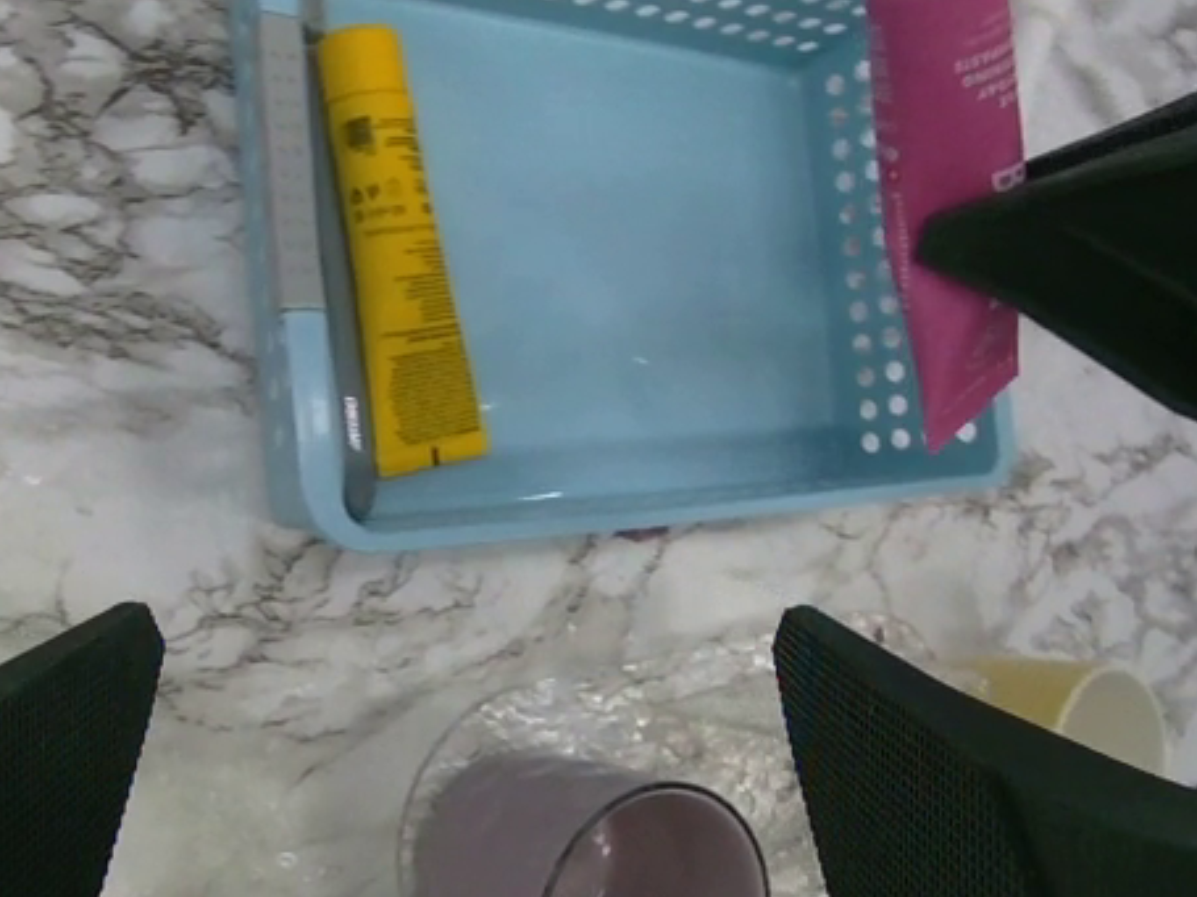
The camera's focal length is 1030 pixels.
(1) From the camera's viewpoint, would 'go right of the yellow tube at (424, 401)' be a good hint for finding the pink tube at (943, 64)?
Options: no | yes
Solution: yes
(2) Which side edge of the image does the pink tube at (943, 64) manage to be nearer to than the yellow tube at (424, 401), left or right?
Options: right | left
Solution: right
